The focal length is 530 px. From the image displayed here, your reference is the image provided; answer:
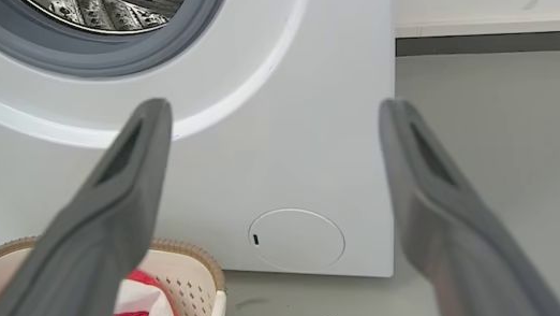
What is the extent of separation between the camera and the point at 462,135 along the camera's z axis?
92.7 cm

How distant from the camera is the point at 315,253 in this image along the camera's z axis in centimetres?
66.6

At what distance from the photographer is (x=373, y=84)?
1.637 feet

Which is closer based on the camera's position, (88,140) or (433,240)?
(433,240)

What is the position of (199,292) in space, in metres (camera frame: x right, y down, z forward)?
(-0.092, 0.147, 0.611)

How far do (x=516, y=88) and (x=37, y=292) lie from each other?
1069 millimetres

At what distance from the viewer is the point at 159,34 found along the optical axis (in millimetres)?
512

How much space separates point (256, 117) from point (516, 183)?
487mm

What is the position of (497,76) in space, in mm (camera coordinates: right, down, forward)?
(431, -163, 1048)

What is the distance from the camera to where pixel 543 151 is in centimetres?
87.3

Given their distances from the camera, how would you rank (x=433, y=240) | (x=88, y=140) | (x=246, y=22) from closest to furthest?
(x=433, y=240) < (x=246, y=22) < (x=88, y=140)

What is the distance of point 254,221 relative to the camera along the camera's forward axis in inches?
25.31

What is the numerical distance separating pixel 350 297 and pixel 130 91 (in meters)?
0.38

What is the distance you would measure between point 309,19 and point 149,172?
0.39 metres

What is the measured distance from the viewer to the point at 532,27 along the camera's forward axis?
1.05 metres

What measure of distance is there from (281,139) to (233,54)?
103 millimetres

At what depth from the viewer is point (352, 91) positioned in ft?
1.66

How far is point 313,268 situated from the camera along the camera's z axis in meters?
0.69

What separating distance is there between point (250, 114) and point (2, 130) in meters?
0.30

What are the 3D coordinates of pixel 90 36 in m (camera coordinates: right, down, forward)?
(-0.212, -0.136, 0.568)

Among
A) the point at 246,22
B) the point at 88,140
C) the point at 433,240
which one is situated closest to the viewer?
the point at 433,240

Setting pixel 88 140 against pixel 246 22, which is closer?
pixel 246 22
